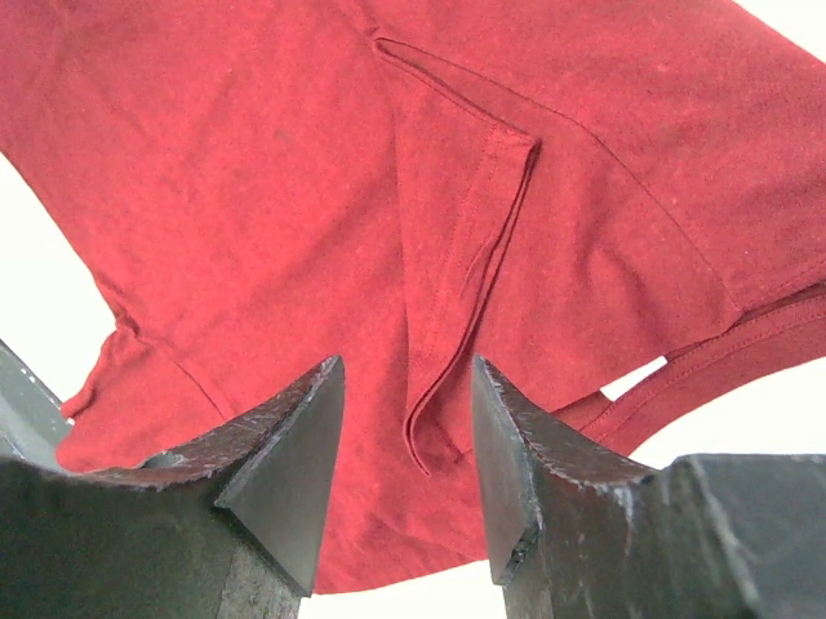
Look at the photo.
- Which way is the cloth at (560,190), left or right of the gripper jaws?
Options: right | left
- right
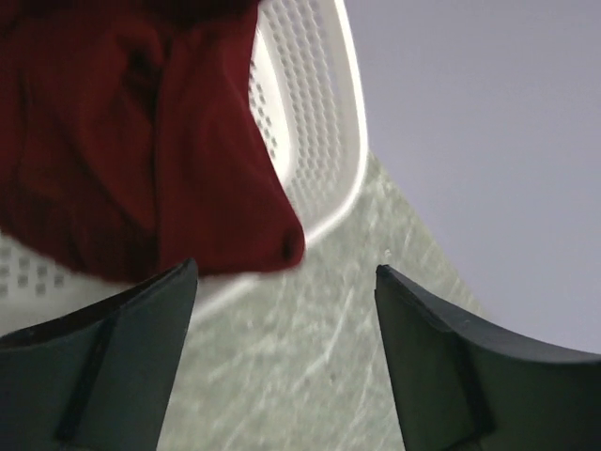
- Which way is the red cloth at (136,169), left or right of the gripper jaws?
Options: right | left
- left
